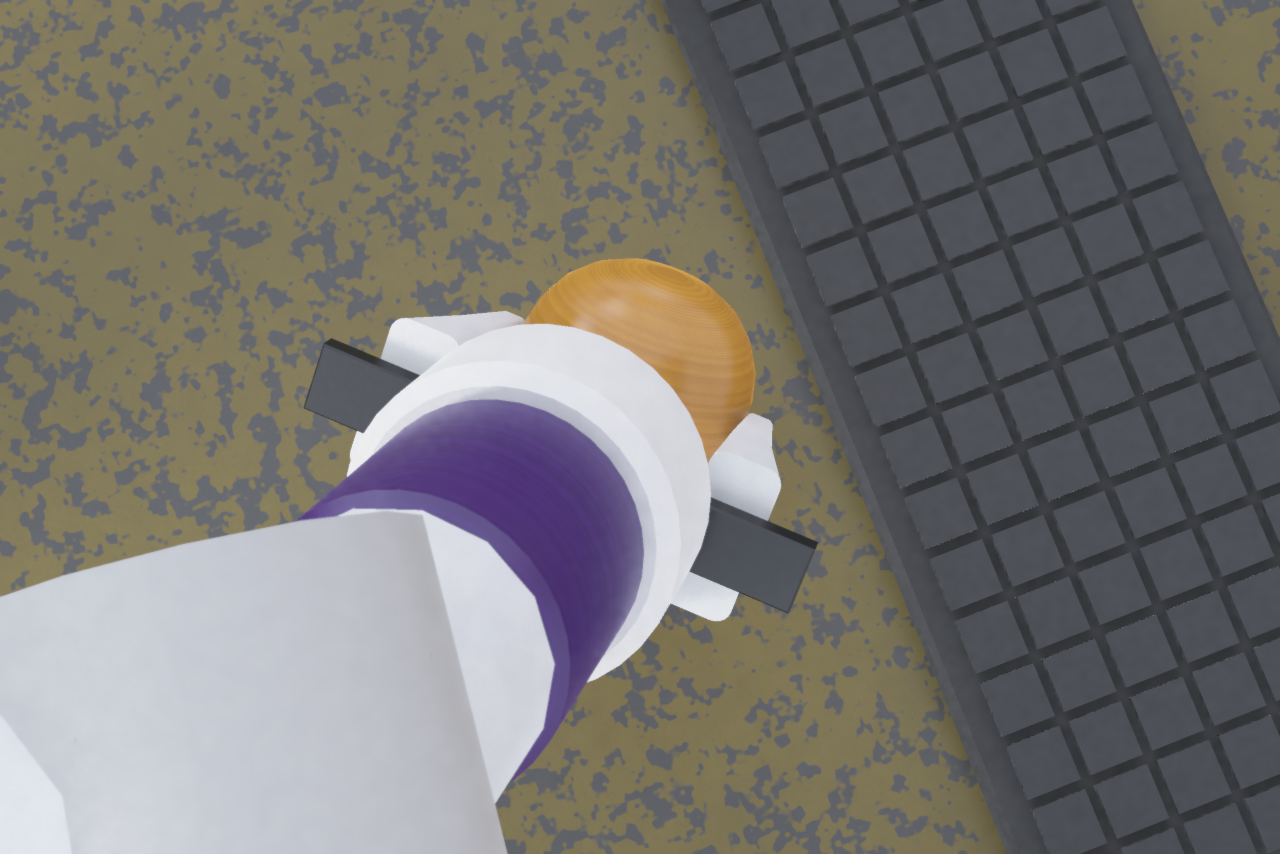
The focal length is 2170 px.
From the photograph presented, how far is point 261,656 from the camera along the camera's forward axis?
0.936 feet

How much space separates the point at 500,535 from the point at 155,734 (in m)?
0.101

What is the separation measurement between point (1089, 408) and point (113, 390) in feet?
0.943

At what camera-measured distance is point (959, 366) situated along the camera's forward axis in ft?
2.059

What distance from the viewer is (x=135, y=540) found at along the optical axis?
63.9 cm

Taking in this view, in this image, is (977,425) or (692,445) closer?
(692,445)

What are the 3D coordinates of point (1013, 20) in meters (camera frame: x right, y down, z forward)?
(0.111, -0.120, 0.642)

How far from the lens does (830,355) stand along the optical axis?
2.071 feet

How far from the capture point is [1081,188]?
63.5 cm

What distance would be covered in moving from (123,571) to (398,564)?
39 millimetres

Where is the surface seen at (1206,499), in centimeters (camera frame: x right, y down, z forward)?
(16.3, 2.1, 62.2)

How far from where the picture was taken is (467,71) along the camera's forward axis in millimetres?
658

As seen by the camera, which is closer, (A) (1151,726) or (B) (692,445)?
(B) (692,445)

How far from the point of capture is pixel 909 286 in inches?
24.84

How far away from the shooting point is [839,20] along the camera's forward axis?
645 millimetres

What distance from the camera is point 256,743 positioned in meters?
0.282

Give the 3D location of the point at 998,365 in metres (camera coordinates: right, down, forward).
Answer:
(0.104, -0.018, 0.628)

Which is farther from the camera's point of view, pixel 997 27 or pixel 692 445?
pixel 997 27

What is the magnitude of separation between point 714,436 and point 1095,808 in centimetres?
17.6

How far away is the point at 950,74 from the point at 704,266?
0.302 feet

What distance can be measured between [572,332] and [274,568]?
0.585 ft
